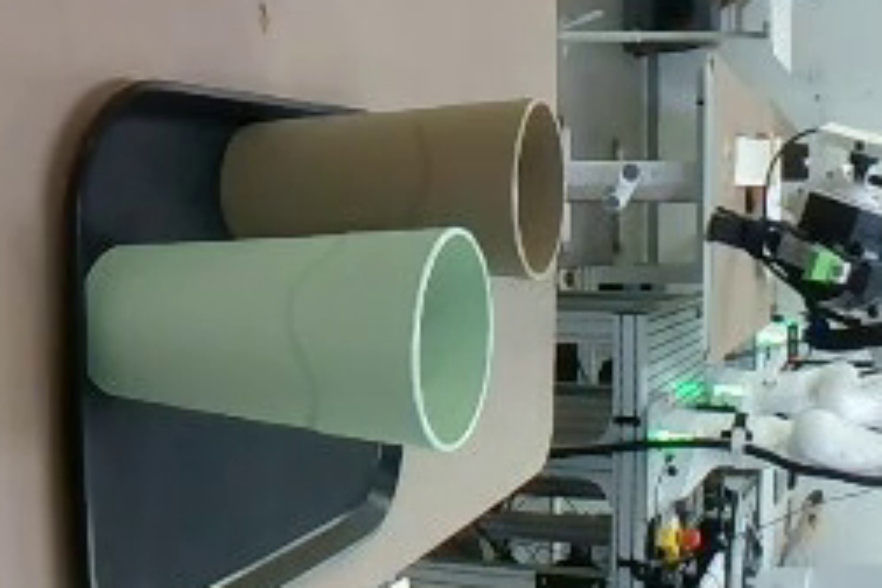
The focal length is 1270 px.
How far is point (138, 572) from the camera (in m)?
0.554
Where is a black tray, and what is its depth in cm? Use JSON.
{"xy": [201, 512], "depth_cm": 60.6}
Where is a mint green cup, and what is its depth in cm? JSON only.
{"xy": [355, 337], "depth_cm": 43.6}
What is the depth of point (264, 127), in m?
0.610
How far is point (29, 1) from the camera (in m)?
0.458
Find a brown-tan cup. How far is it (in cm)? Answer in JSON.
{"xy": [442, 166], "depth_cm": 56.5}
